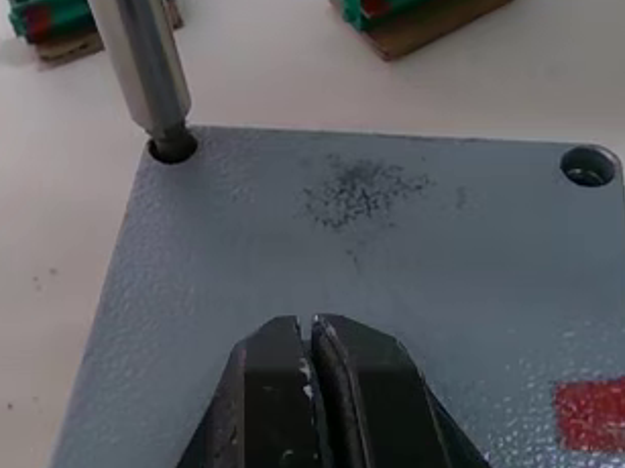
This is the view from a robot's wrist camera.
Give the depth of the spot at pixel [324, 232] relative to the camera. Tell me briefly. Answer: 11.5 centimetres or so.
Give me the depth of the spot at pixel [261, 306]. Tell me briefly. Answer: Maybe 10.9 centimetres.
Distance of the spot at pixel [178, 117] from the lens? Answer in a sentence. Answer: That's 11.7 centimetres.
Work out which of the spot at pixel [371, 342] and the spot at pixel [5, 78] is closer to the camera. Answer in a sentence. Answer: That would be the spot at pixel [371, 342].
